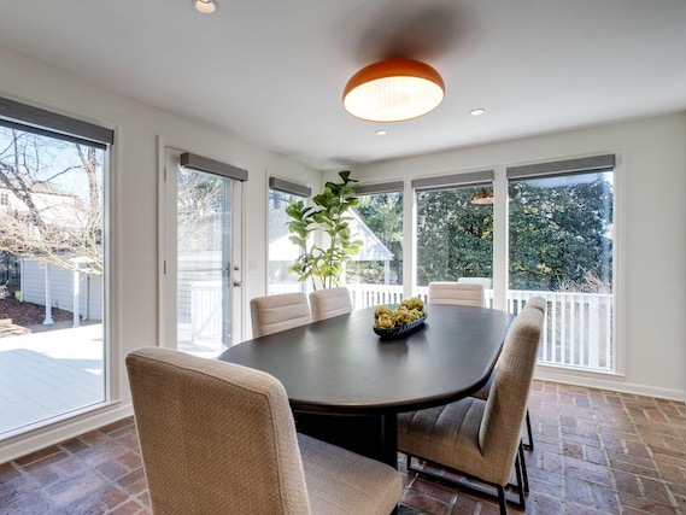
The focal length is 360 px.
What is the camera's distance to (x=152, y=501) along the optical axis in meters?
1.00

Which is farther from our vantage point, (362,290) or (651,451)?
(362,290)

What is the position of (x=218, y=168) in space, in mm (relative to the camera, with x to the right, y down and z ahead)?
(-1159, -829, 3329)

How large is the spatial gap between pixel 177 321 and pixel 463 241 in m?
3.05

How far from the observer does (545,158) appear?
3.67 m

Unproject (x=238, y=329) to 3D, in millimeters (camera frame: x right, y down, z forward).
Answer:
(-1070, 734, 3644)

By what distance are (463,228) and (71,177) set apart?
365cm

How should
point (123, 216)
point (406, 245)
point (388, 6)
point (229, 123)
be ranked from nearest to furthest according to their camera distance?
point (388, 6) → point (123, 216) → point (229, 123) → point (406, 245)

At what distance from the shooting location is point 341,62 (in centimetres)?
223

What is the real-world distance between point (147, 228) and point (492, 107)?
2912mm

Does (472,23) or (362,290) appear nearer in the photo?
(472,23)

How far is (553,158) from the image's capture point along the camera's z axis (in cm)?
363

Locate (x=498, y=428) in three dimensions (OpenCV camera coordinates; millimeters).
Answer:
(553, 612, 1327)

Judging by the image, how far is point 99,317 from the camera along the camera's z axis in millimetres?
2597

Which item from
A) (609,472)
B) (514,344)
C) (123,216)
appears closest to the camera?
(514,344)

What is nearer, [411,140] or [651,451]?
[651,451]

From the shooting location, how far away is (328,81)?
2.48 metres

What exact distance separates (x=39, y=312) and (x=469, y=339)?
2.71m

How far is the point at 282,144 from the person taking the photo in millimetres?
3828

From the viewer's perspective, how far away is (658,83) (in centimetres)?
262

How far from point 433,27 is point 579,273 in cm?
285

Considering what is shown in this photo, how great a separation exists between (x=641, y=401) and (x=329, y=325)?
9.31ft

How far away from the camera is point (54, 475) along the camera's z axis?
194 cm
